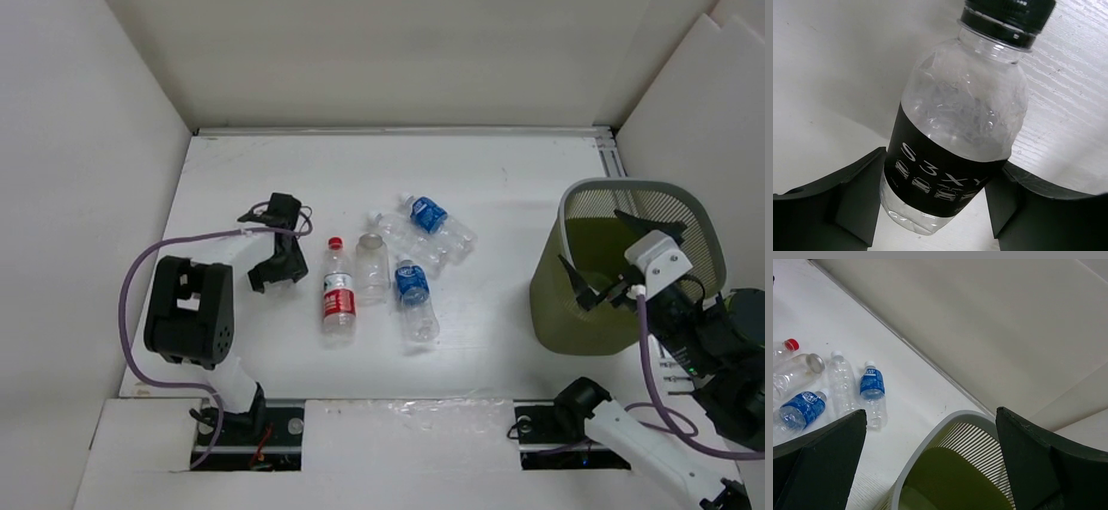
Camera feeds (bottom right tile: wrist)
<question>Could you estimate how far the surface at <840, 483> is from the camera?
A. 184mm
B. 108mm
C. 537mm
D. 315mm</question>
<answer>B.</answer>
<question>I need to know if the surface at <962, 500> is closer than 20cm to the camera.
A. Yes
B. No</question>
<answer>B.</answer>
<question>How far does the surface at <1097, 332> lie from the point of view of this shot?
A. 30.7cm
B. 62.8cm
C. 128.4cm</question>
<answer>B.</answer>
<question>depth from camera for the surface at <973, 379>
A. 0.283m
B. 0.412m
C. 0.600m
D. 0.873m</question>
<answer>D.</answer>
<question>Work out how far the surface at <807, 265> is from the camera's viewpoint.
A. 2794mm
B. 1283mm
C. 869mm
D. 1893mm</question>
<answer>C.</answer>
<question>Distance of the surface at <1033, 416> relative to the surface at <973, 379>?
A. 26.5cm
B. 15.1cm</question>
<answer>A.</answer>
